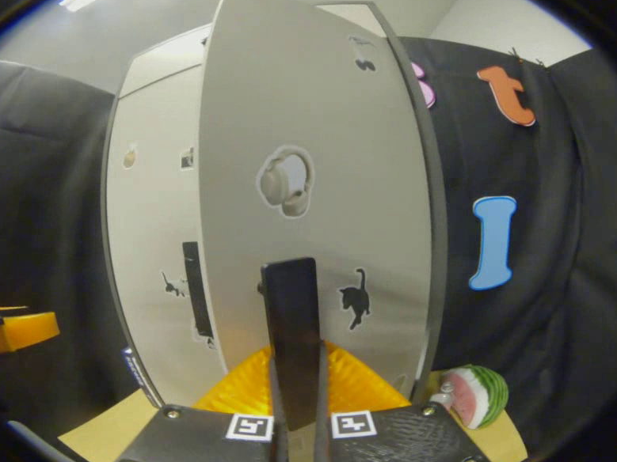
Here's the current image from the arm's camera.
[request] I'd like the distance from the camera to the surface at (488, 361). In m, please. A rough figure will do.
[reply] 0.54
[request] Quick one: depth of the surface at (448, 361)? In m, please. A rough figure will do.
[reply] 0.57
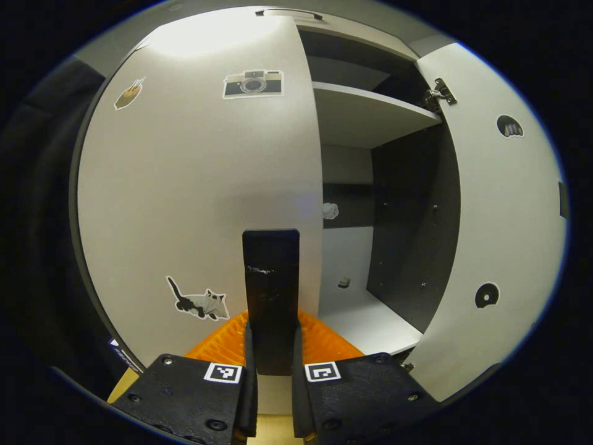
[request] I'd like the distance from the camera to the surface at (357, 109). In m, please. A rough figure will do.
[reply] 0.25
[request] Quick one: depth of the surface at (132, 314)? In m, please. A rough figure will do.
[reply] 0.13
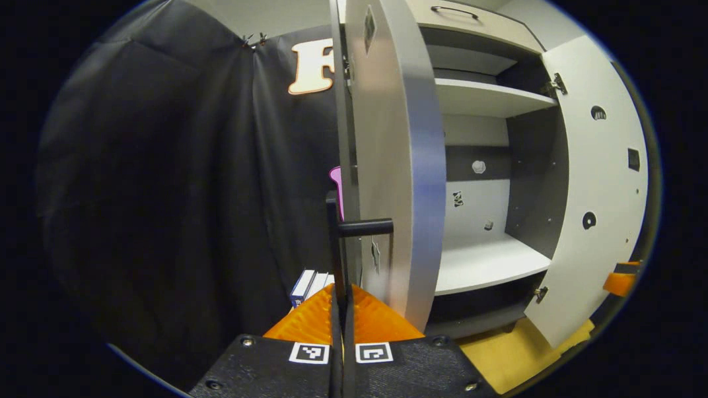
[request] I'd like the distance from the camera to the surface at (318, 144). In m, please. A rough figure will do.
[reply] 0.73
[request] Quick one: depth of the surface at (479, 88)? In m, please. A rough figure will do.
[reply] 0.28
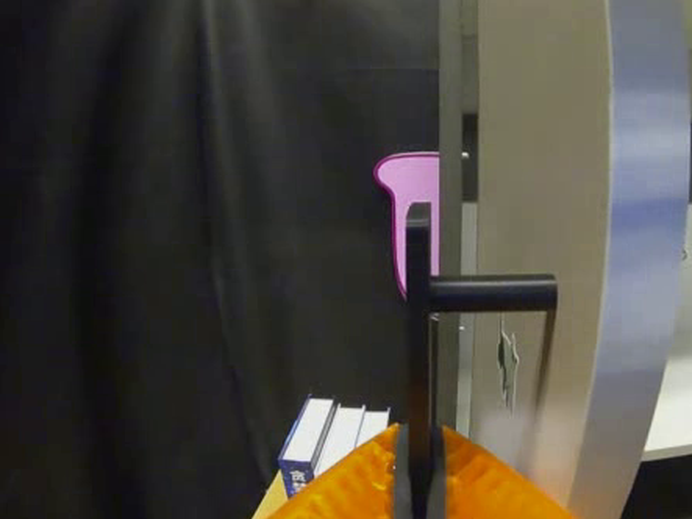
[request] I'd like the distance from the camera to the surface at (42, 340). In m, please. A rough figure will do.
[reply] 0.48
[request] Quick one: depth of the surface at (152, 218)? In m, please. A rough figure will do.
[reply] 0.69
